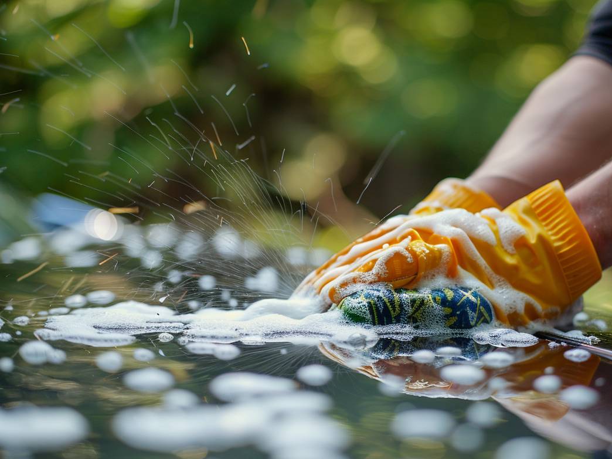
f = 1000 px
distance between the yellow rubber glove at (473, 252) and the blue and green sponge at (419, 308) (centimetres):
6.3
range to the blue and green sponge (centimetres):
71.5
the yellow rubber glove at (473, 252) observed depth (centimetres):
74.2
